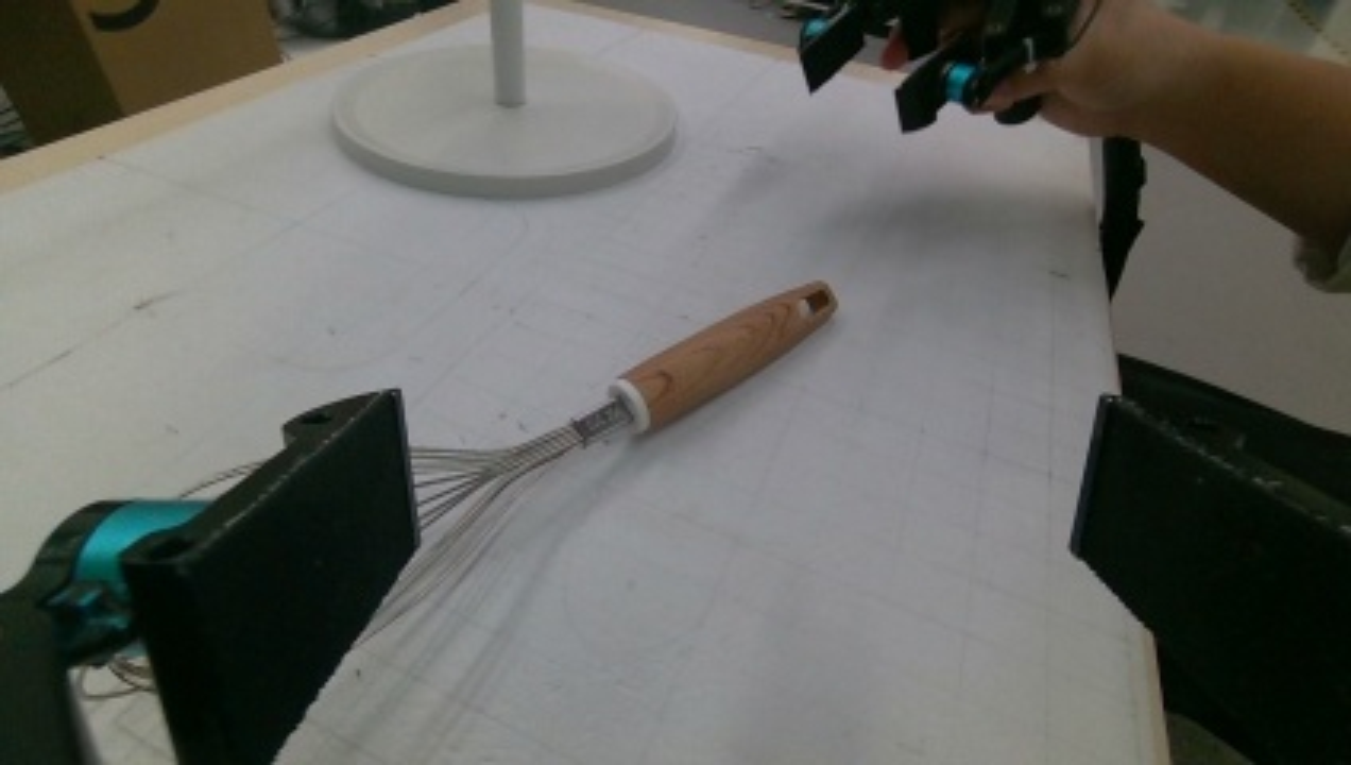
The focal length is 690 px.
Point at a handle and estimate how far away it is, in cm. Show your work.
Position in the image: (683, 377)
Opposite edges: (714, 327), (741, 377)
Apparent size = sqrt((741 - 714)**2 + (377 - 327)**2) = 57 px
True size ~ 2.2 cm
Depth = focal length * true size / apparent size = 690 * 2.2 / 57 = 26.6 cm
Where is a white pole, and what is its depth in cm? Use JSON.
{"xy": [514, 49], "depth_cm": 40.9}
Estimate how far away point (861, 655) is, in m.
0.195
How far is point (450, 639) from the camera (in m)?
0.186
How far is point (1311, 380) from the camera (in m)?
1.339
